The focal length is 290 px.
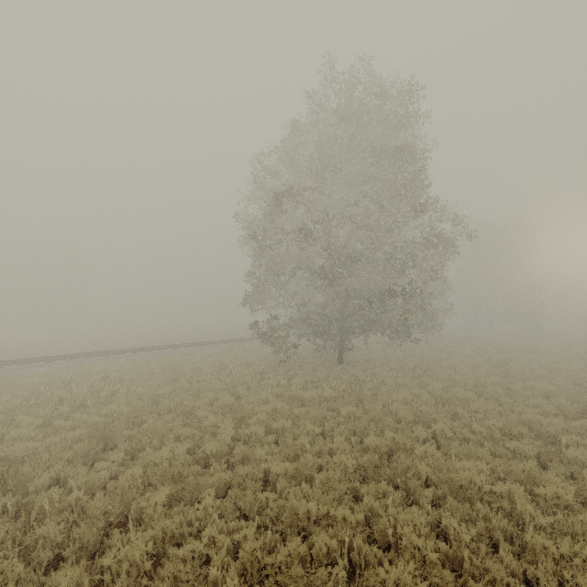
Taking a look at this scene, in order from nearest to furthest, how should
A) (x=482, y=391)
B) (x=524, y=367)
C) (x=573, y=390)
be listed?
1. (x=482, y=391)
2. (x=573, y=390)
3. (x=524, y=367)

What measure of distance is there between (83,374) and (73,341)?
2106cm

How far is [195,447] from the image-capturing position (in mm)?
8312

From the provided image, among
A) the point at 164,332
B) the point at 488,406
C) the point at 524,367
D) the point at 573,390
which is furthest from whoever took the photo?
the point at 164,332

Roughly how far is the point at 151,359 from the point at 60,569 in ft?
63.6

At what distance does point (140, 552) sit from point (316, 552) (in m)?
2.73

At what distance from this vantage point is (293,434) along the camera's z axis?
932 centimetres

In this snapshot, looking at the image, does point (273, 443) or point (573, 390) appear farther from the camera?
point (573, 390)

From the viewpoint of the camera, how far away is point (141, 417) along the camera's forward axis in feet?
33.9

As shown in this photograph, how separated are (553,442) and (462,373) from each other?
832 centimetres

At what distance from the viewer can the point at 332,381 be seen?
568 inches

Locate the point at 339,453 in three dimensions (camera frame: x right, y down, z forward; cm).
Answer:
(124, 428, 784)

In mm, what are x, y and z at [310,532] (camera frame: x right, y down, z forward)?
(308, 4341, 5332)

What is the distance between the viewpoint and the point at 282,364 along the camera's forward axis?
20328 mm

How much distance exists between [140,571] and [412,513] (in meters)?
4.79

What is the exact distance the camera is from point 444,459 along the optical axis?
7.12 m

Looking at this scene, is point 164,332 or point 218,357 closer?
point 218,357

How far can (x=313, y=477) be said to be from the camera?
699cm

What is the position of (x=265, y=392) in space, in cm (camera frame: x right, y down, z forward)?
(-131, 460, 1370)

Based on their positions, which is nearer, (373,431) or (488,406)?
(373,431)
